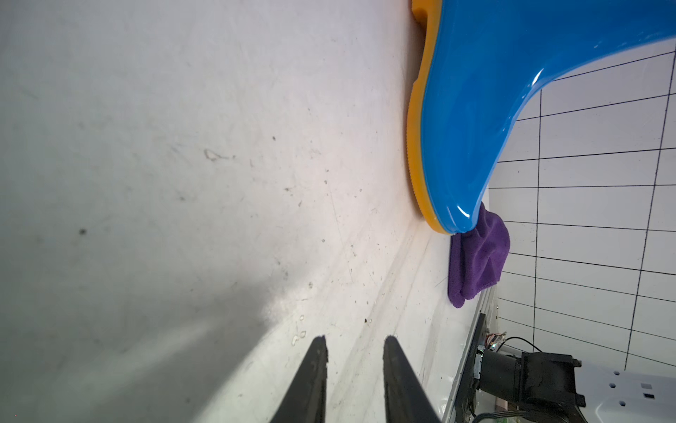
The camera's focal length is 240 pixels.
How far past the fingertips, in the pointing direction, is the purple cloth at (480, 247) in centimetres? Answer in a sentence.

The fingertips would draw level with the purple cloth after a forward move of 18.1 cm.

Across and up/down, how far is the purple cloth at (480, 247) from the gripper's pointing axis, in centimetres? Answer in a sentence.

In the gripper frame, pointing the fingers straight at the purple cloth at (480, 247) calls for a shift of 16.6 cm to the right and 8.2 cm down.

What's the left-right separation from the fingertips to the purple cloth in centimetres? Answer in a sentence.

Taken left-right from the claw, the purple cloth is located 16.6 cm to the right.

